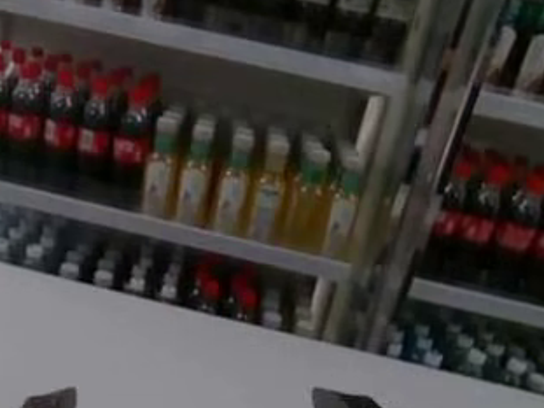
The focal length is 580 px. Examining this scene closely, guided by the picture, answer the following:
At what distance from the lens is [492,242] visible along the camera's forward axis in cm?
119.9

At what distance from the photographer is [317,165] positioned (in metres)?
1.141

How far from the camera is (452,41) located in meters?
1.001

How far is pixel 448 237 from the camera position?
1.181 meters

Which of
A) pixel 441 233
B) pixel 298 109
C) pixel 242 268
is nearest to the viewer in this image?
pixel 441 233

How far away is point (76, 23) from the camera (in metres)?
1.069

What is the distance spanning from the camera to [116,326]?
0.533m

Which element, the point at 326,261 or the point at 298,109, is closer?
the point at 326,261

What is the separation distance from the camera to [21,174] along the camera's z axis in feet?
3.619

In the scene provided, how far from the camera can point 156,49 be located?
1.397m

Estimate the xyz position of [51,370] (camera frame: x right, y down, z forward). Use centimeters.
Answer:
(-17.9, 13.5, 44.1)

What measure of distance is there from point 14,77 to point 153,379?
84.3 centimetres

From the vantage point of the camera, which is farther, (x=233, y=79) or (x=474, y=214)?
(x=233, y=79)

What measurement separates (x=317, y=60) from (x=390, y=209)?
0.962 ft

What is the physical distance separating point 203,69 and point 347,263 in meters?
0.601

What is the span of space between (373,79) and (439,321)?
59.7 cm

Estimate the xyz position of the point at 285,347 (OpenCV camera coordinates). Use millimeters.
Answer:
(13, 146, 591)

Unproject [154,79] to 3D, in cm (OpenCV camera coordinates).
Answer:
(-26.1, -27.3, 128.0)

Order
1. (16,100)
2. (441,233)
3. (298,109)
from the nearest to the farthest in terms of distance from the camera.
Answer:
(16,100)
(441,233)
(298,109)

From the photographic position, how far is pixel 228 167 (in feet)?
3.703

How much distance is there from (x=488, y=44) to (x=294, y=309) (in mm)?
619

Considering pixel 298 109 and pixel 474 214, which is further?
pixel 298 109

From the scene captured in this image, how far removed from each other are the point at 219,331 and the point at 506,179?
0.792 meters
